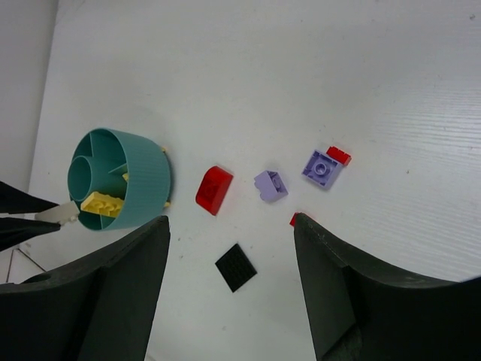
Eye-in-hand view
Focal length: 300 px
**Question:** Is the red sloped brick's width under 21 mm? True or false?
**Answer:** False

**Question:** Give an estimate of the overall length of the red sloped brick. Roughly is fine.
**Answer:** 61 mm

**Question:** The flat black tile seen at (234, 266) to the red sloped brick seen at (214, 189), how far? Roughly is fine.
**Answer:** 107 mm

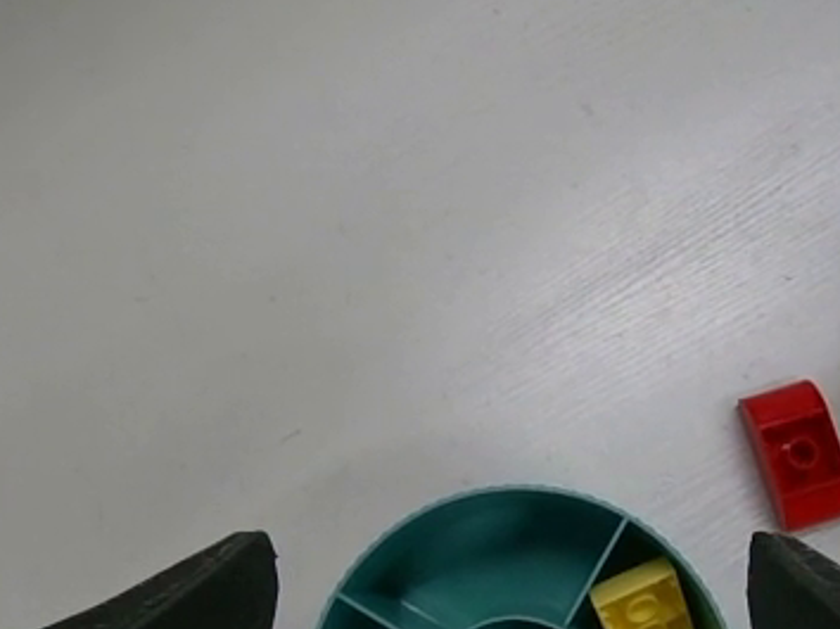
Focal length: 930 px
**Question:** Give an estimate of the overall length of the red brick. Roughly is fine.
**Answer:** 61 mm

